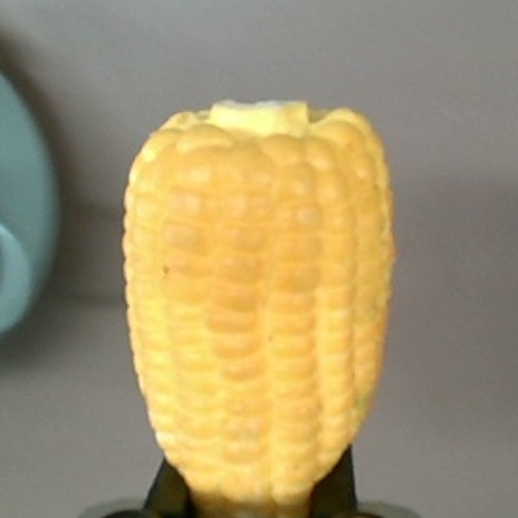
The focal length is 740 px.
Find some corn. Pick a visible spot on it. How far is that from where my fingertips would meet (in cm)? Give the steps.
Where the fingertips would meet: pixel (265, 475), depth: about 16.4 cm
Corn: pixel (257, 205), depth: about 11.6 cm
Ahead = object depth - fingertip depth = 11.6 - 16.4 = -4.8 cm
Right of the fingertips: about 0.2 cm
Down from the fingertips: about -6.0 cm
Total distance = sqrt(ahead^2 + right^2 + down^2) = sqrt((-4.8)^2 + 0.2^2 + (-6.0)^2) = 7.7 cm
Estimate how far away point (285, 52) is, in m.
0.473
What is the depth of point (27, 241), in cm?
45.4
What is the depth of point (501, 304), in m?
0.483
